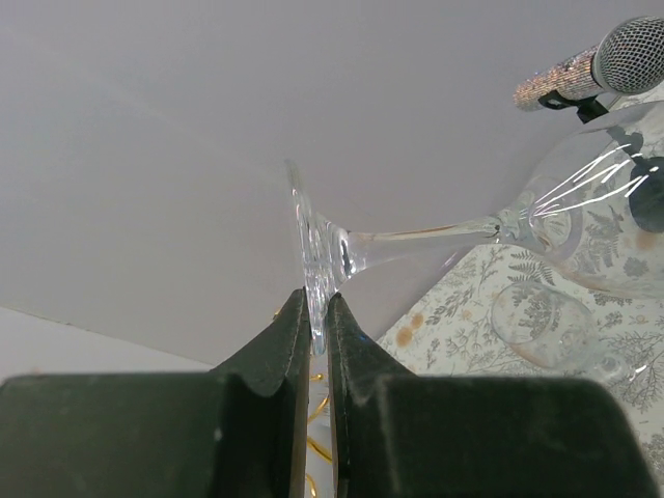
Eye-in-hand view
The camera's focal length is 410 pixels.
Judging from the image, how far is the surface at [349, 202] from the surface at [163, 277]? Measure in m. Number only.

0.320

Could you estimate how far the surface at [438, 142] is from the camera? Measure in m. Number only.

0.605

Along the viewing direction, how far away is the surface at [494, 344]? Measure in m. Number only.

0.601

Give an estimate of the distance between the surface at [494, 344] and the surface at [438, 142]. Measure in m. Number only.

0.312

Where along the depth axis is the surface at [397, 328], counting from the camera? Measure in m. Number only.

0.778

